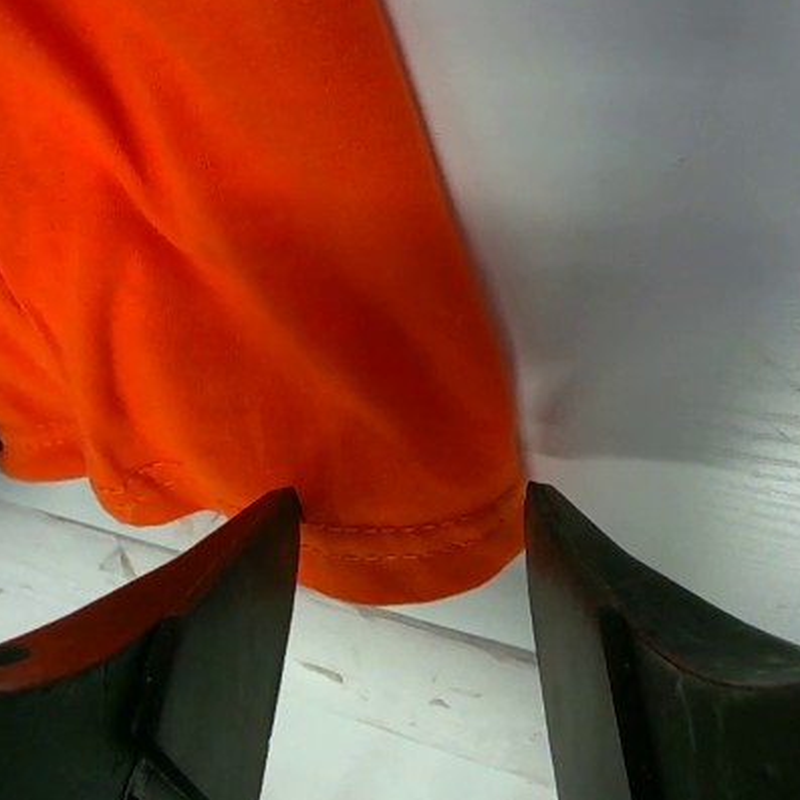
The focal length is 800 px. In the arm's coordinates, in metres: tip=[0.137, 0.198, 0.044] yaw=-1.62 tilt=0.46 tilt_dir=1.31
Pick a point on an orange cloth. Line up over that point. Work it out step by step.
Orange cloth: pixel (109, 154)
Spot straight below the gripper: (411, 503)
Gap right in the picture ≈ -0.059 m
Gap up in the picture ≈ 0.054 m
Picture right, in the arm's axes = (cos(yaw), sin(yaw)) = (cos(-1.62), sin(-1.62)) = (-0.049, -0.999)
Picture up, in the arm's axes = (-sin(yaw), cos(yaw)) = (0.999, -0.049)
Move = gap right * picture right + gap up * picture up = -0.059 * (-0.049, -0.999) + 0.054 * (0.999, -0.049) = (0.057, 0.056) m
New position = tip + move = (0.137, 0.198) + (0.057, 0.056) = (0.194, 0.254) m
Length of the move = sqrt(0.057^2 + 0.056^2) = 0.080 m
Lined up before moving (within 0.02 m)? 0.080 >= 0.02, so no
